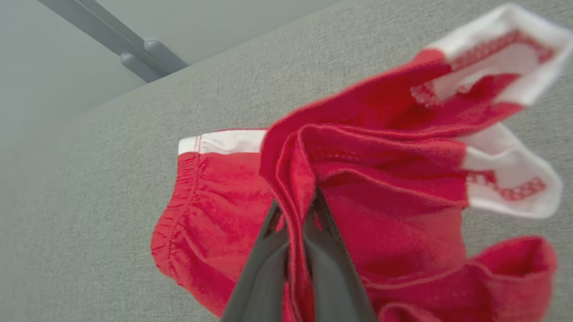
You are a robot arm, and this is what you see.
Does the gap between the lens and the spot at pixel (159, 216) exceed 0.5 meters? no
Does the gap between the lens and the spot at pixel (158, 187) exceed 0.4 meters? no
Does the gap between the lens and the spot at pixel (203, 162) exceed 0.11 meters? yes
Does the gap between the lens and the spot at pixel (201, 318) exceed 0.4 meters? no
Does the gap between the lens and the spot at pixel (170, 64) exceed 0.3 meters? yes
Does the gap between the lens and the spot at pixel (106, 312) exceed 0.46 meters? no
